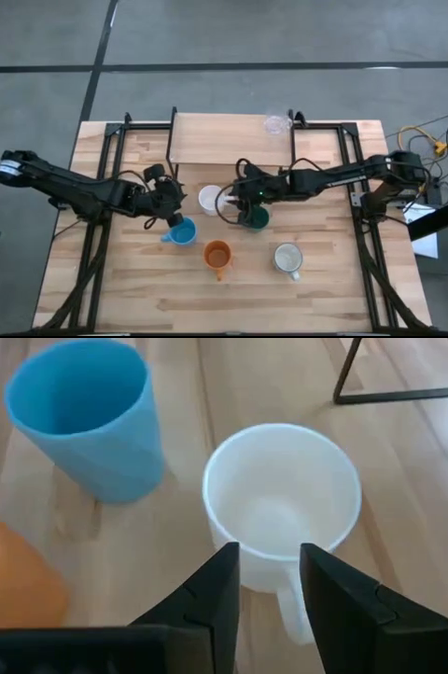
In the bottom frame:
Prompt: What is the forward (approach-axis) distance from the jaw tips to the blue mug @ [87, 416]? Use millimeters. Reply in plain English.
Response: The fingertips would draw even with the blue mug @ [87, 416] after a forward move of 169 millimeters.

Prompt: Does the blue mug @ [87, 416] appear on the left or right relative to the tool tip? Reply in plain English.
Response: Compared with the jaws, the blue mug @ [87, 416] is off to the left.

